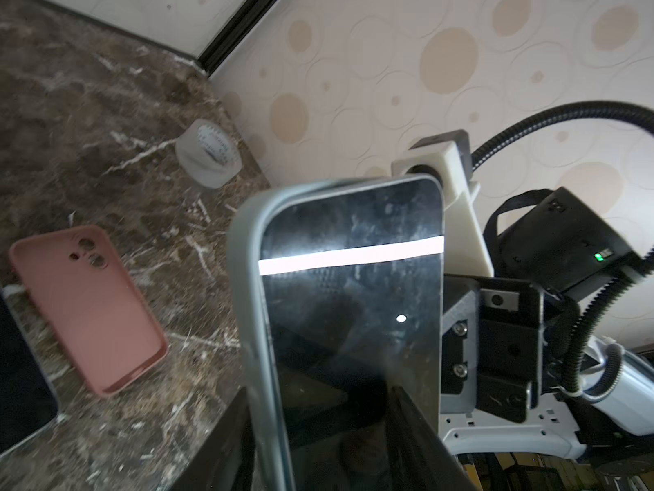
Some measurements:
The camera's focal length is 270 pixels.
Can you tell if the pink case at column 88, row 307 is closer to the camera than the point at column 172, row 105?
Answer:
Yes.
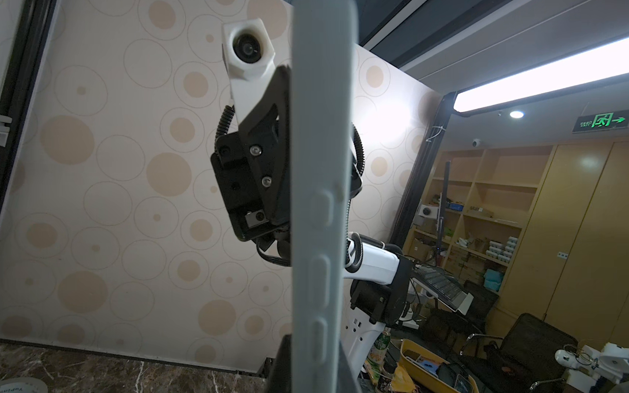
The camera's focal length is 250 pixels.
Can you tell if the point at column 146, row 276 is closer to the camera than the white case at column 320, row 138?
Answer:
No.
